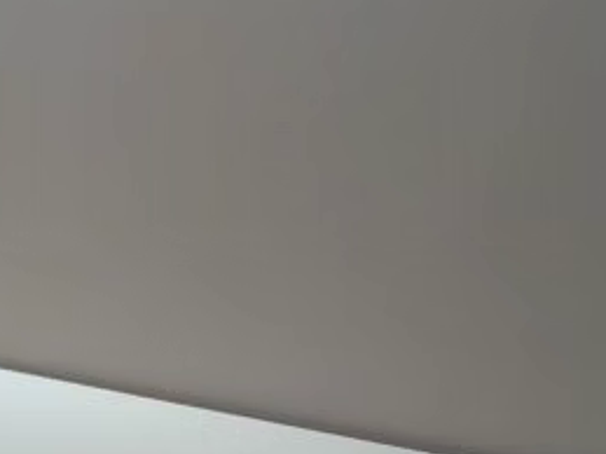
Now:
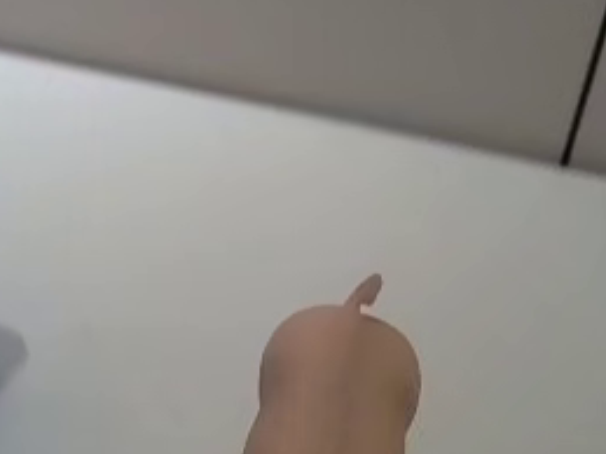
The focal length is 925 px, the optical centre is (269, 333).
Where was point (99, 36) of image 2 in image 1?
[263, 389]
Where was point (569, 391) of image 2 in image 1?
out of view
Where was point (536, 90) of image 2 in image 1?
out of view
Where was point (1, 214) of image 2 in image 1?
out of view
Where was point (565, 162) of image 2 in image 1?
out of view
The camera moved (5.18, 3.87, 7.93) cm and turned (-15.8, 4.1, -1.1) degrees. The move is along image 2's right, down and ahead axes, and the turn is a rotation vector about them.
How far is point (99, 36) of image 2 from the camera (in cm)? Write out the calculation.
Same point in image 1: (263, 389)
Lens distortion: small
Corrected for the turn = (263, 389) rotated by (15.8, -4.1, 1.1) degrees = (197, 130)
Shift in x = 197 - 99 = 98 px
Pixels from centre = 197 - 269 = -72 px
Depth = (focal length * move right - pixels from centre * move ahead) / shift = (925 * 5.18 - (-72) * 7.93) / 98 = (4791.5 - (-570.96)) / 98 = 5362.46 / 98 = 54.7 cm
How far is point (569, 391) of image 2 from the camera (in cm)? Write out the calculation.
Same point in image 1: out of view, so can't triangulate
Estimated depth ~ 34.6 cm
